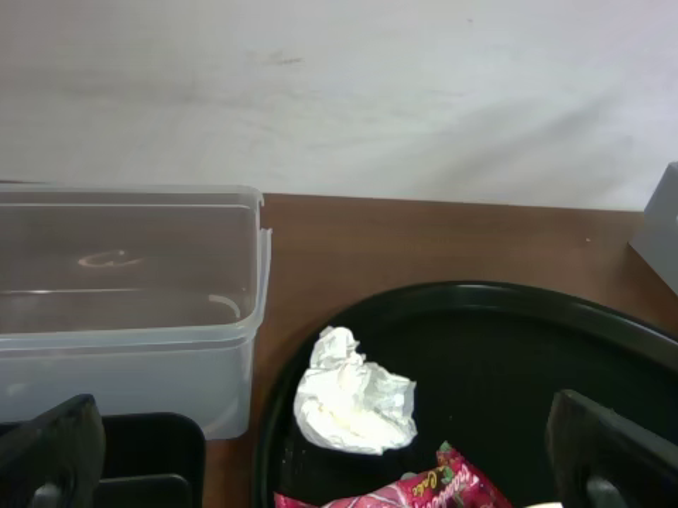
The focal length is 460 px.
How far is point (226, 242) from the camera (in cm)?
39.2
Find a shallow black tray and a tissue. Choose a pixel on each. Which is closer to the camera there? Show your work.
Shallow black tray: at (495, 345), depth ≈ 38.0 cm
Tissue: at (353, 400), depth ≈ 28.6 cm
Compare the depths: 28.6 < 38.0
Closer to the camera: tissue
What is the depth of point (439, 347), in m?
0.373
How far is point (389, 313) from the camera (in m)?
0.397
